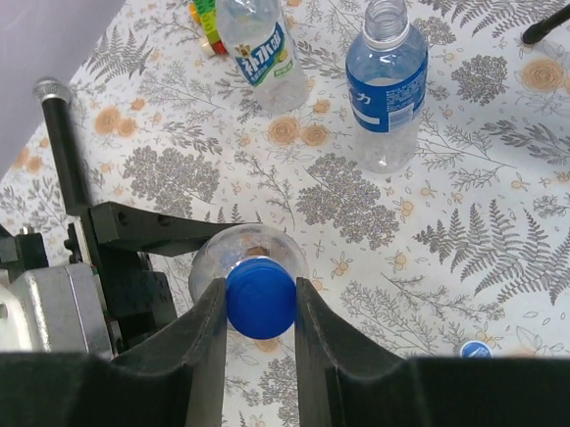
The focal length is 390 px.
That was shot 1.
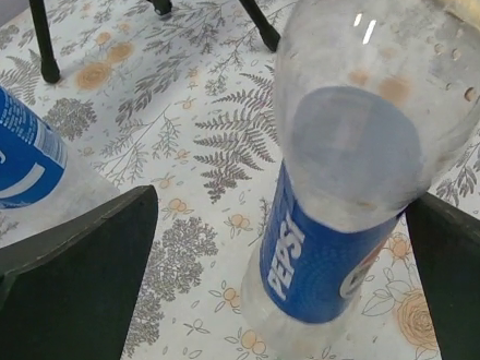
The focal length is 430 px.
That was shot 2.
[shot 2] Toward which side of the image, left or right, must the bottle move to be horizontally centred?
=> left
